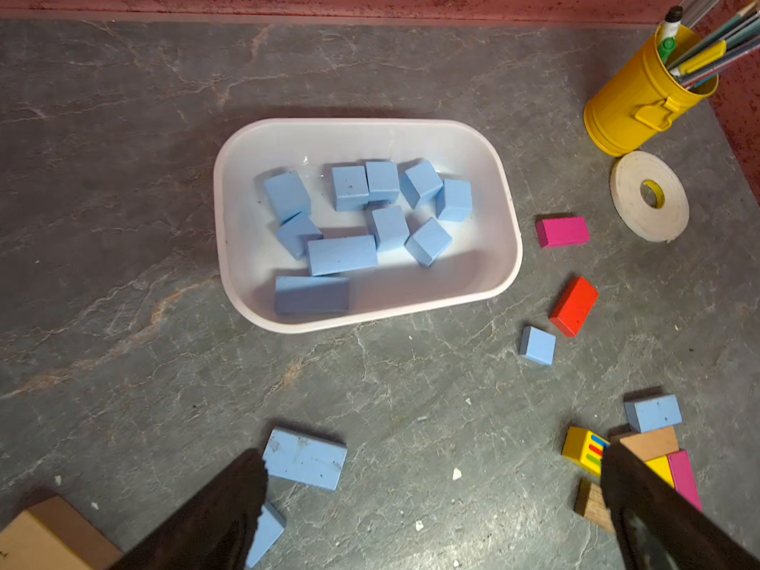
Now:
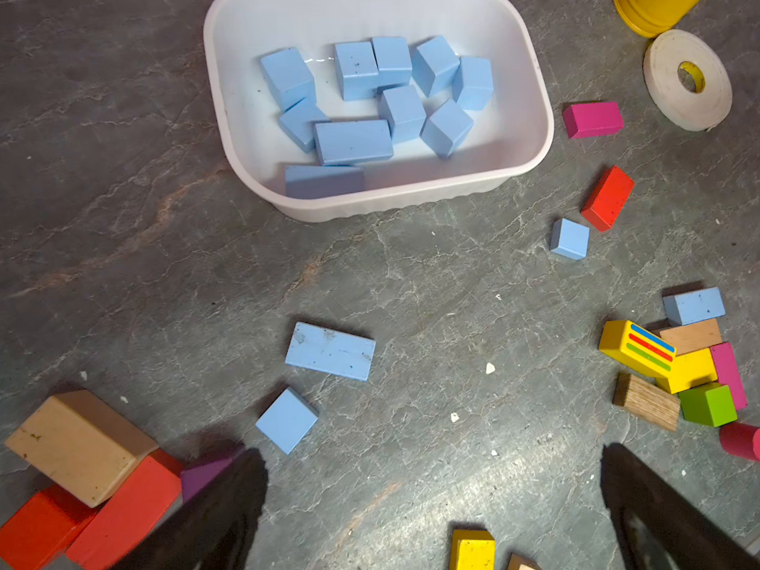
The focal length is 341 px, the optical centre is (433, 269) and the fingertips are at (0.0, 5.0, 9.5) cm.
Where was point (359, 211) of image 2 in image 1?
[340, 325]
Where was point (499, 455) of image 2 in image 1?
[461, 566]
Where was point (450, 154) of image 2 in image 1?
[431, 264]
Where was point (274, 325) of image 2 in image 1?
[251, 429]
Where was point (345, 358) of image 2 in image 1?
[316, 467]
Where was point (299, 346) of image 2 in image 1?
[273, 454]
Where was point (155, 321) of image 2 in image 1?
[136, 424]
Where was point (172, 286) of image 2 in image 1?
[156, 388]
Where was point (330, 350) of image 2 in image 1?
[302, 459]
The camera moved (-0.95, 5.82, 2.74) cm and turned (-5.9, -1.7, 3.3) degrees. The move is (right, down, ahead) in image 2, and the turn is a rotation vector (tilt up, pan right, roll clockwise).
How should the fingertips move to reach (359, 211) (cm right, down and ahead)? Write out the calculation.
Same point in image 1: (340, 325)
Lens distortion: small, but non-square pixels can throw off triangulation
Depth by eye ≈ 26.9 cm
Right of the camera ≈ -5.9 cm
Down from the camera ≈ -4.3 cm
Offset = (right, down, depth) − fingertips = (-5.9, -4.3, 26.9) − (0.0, 5.0, 9.5) = (-5.9, -9.3, 17.4) cm
If I closed now, would that point be between the fingertips? no
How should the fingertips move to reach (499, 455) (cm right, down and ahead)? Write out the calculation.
Same point in image 1: (461, 566)
Lens distortion: small, but non-square pixels can throw off triangulation
Depth by eye ≈ 28.4 cm
Right of the camera ≈ 5.5 cm
Down from the camera ≈ 14.5 cm
Offset = (right, down, depth) − fingertips = (5.5, 14.5, 28.4) − (0.0, 5.0, 9.5) = (5.5, 9.5, 18.9) cm
If I closed now, would that point be between the fingertips? no
